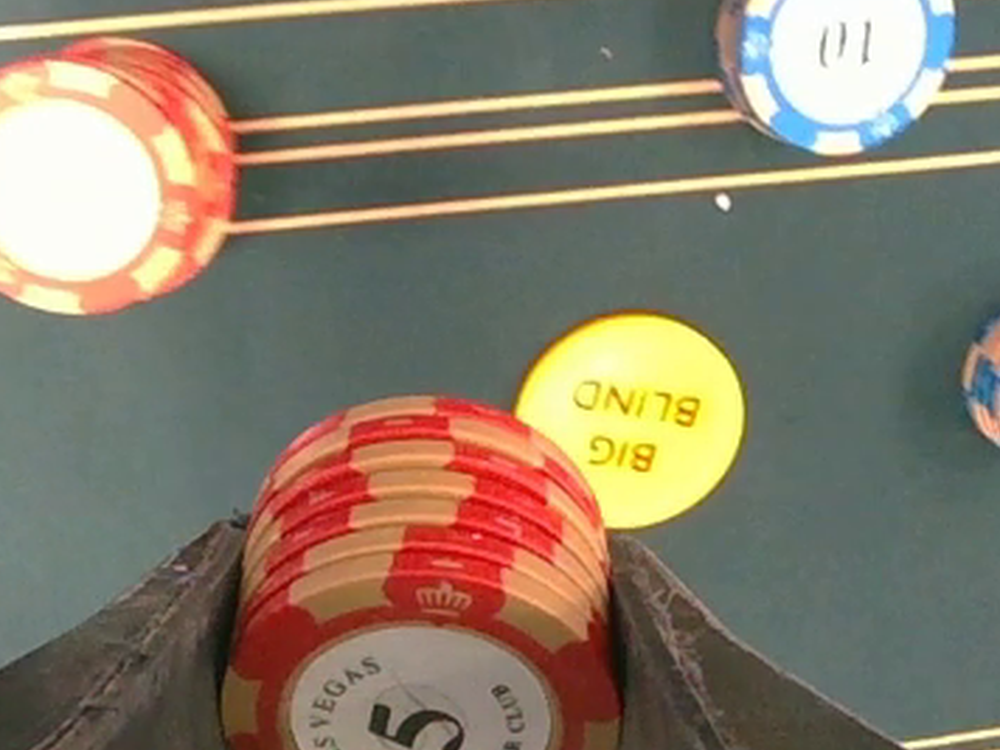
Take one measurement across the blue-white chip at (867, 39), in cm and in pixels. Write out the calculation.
Physical span ~ 4.2 cm
Edge pixels: (720, 39), (953, 39)
Apparent span = 953 - 720 = 233 px
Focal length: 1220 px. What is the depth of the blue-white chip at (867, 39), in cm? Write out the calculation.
Distance = focal length * physical span / apparent span = 1220 * 4.2 / 233 = 22.0 cm
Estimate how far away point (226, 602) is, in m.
0.12
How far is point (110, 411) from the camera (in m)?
0.25
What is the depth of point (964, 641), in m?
0.30
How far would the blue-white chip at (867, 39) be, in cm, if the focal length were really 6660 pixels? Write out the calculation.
Distance = focal length * physical span / apparent span = 6660 * 4.2 / 233 = 120.1 cm
